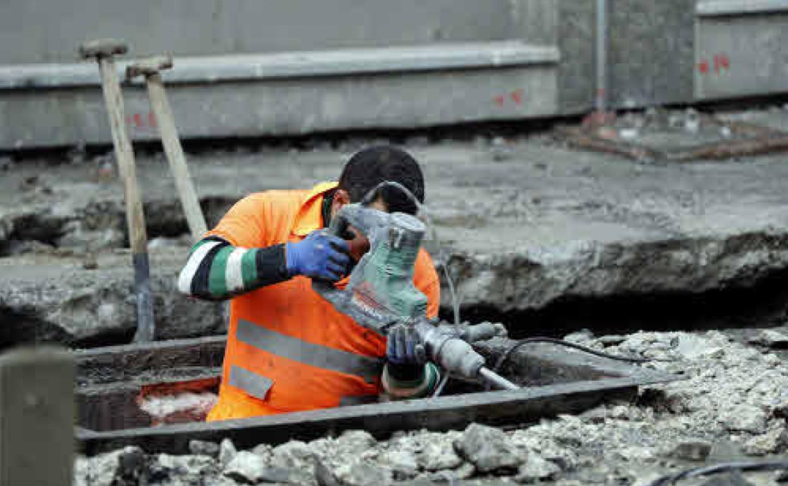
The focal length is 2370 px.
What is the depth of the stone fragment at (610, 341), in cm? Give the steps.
Edges: (597, 339), (627, 338)
True span: about 10.3 cm
Span in the image = sqrt((627 - 597)^2 + (339 - 338)^2) = 30 px
Distance = focal length * true span / span in the image = 2370 * 10.3 / 30 = 813.7 cm
